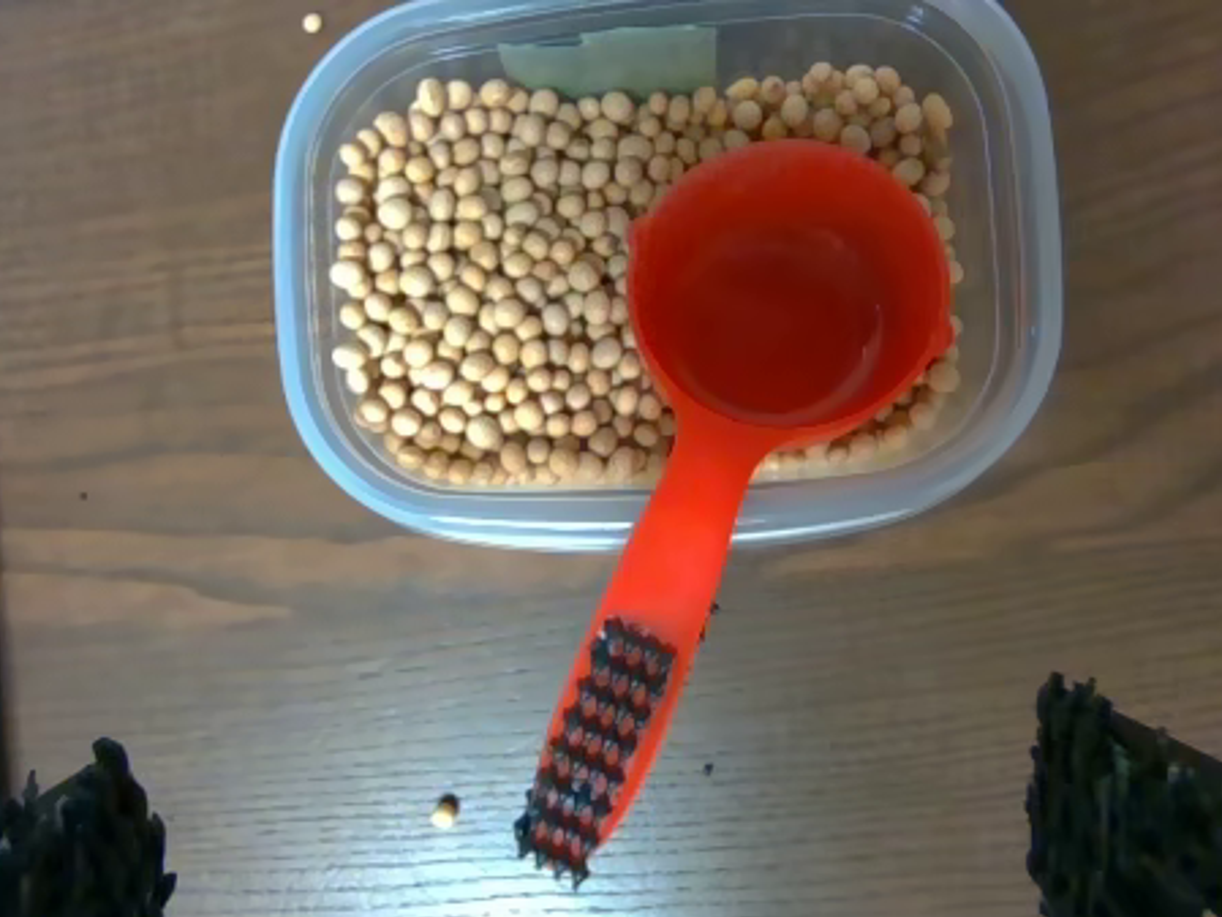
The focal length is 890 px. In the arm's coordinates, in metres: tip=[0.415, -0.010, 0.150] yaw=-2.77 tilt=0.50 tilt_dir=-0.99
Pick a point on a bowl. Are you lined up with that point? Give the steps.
Bowl: pixel (953, 42)
Where the gripper would land: (605, 689)
Error right in the picture ~ 0.071 m
Error up in the picture ~ 0.131 m
Picture right, in the arm's axes = (cos(yaw), sin(yaw)) = (cos(-2.77), sin(-2.77)) = (-0.932, -0.363)
Picture up, in the arm's axes = (-sin(yaw), cos(yaw)) = (0.363, -0.932)
Move = error right * picture right + error up * picture up = 0.071 * (-0.932, -0.363) + 0.131 * (0.363, -0.932) = (-0.019, -0.148) m
Goal = tip + move = (0.415, -0.010) + (-0.019, -0.148) = (0.396, -0.158) m
Distance to move = sqrt((-0.019)**2 + (-0.148)**2) = 0.149 m
Lined up (within 0.02 m)? 0.149 >= 0.02, so no
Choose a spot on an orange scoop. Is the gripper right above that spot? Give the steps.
Orange scoop: pixel (790, 273)
Where the gripper would land: (605, 689)
Error right in the picture ~ 0.039 m
Error up in the picture ~ 0.087 m
Picture right, in the arm's axes = (cos(yaw), sin(yaw)) = (cos(-2.77), sin(-2.77)) = (-0.932, -0.363)
Picture up, in the arm's axes = (-sin(yaw), cos(yaw)) = (0.363, -0.932)
Move = error right * picture right + error up * picture up = 0.039 * (-0.932, -0.363) + 0.087 * (0.363, -0.932) = (-0.005, -0.095) m
Goal = tip + move = (0.415, -0.010) + (-0.005, -0.095) = (0.410, -0.105) m
Distance to move = sqrt((-0.005)**2 + (-0.095)**2) = 0.095 m
Lined up (within 0.02 m)? 0.095 >= 0.02, so no
